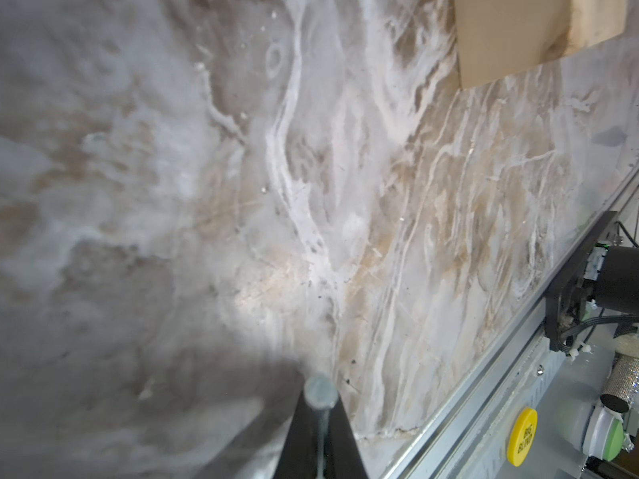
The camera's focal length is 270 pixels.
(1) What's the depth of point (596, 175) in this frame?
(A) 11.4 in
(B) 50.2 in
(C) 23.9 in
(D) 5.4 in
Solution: A
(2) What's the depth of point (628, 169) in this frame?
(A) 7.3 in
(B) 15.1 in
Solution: B
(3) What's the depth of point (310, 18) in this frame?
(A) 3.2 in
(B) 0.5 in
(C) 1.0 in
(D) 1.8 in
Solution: A
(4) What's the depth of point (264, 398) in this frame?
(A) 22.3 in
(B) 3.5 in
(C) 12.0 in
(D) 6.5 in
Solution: B
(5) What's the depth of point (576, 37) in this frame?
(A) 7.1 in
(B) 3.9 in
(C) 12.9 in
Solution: B
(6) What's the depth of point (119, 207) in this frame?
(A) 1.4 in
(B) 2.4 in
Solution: B
